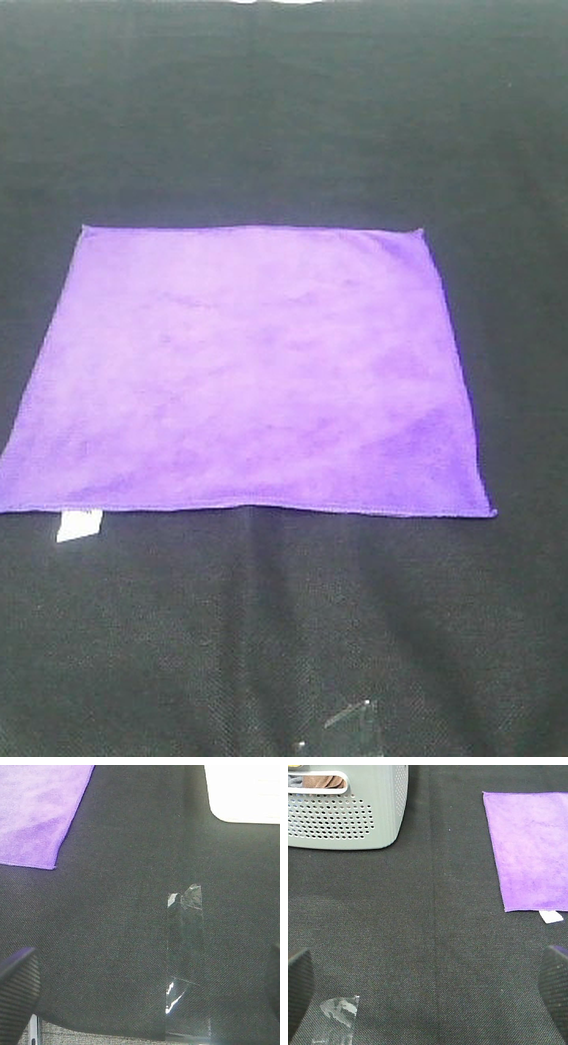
The lateral move that lines the hand up with the purple cloth at column 18, row 803 is 192 millimeters to the left.
The fingertips would come level with the purple cloth at column 18, row 803 after a forward move of 377 millimeters.
In the wrist camera image, pointing straight at the purple cloth at column 18, row 803 requires the gripper to move up.
